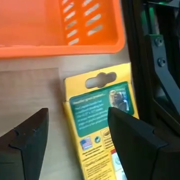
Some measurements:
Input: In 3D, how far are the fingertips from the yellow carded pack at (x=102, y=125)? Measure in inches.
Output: ~1.6 in.
